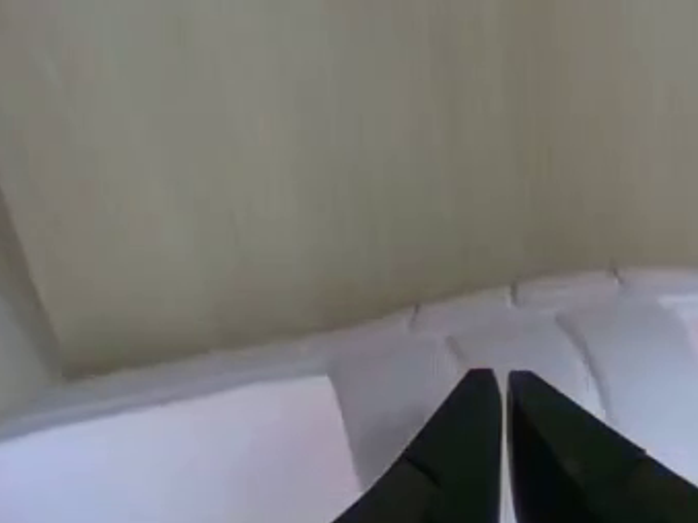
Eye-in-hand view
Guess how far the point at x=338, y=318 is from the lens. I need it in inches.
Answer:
8.6 inches.
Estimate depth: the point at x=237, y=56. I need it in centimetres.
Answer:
19.9 centimetres.
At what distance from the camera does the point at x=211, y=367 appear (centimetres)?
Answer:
20.6 centimetres.
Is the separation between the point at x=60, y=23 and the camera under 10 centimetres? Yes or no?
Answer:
No.
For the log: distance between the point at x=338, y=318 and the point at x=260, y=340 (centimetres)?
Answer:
2.8 centimetres.
